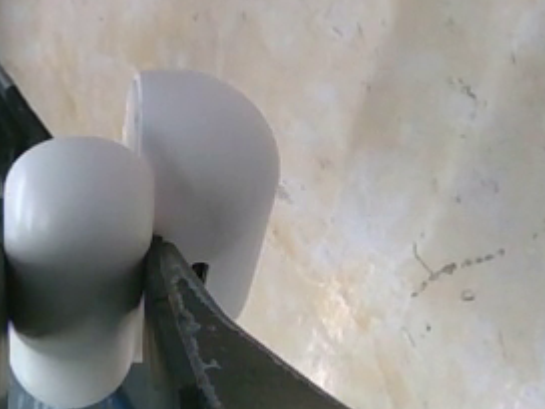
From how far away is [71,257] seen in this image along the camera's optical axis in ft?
0.419

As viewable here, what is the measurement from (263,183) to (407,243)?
8.1cm

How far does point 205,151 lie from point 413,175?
9.1cm

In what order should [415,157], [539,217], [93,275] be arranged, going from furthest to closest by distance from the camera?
[415,157] > [539,217] > [93,275]

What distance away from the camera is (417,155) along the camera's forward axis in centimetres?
22.0

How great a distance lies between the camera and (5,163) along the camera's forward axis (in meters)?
0.470

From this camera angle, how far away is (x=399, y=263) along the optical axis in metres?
0.230

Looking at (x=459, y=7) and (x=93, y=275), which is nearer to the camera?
(x=93, y=275)

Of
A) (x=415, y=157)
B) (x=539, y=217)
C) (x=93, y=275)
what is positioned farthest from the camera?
(x=415, y=157)

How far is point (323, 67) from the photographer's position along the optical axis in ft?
0.808

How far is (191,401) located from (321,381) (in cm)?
17.9

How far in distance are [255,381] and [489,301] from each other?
12.6cm

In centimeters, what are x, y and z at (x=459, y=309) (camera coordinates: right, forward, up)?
(4.2, 21.5, -2.4)

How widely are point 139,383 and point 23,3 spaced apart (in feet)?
0.725

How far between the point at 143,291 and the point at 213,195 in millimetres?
20

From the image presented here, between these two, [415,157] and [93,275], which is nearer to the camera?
[93,275]

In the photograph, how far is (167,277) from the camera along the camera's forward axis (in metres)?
0.125

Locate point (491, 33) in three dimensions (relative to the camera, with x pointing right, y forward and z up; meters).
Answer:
(0.047, 0.198, 0.038)

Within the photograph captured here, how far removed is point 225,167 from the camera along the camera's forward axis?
0.478 ft

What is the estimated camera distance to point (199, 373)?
0.091 meters

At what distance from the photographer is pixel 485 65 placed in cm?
20.0

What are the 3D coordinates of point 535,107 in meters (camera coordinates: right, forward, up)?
(0.053, 0.191, 0.020)
